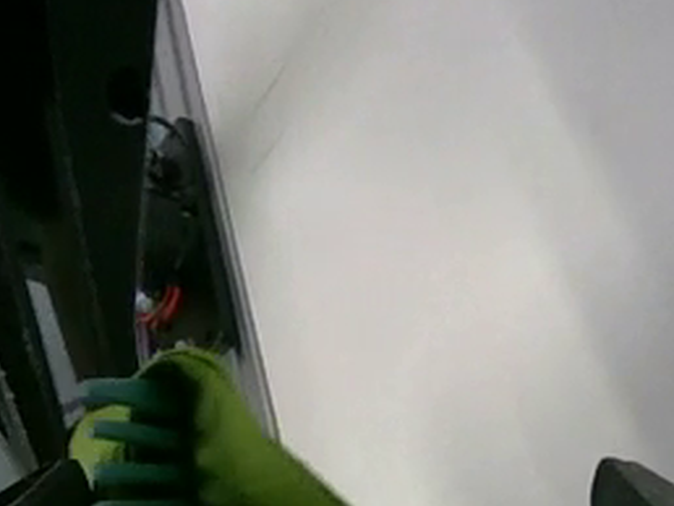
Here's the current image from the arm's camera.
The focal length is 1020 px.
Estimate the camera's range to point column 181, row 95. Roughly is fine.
Roughly 73 cm.

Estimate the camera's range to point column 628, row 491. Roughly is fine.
Roughly 13 cm.

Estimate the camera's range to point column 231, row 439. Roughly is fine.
Roughly 13 cm.

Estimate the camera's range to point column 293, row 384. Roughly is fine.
Roughly 51 cm.

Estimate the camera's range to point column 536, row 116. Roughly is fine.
Roughly 42 cm.

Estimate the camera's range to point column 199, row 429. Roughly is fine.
Roughly 14 cm.

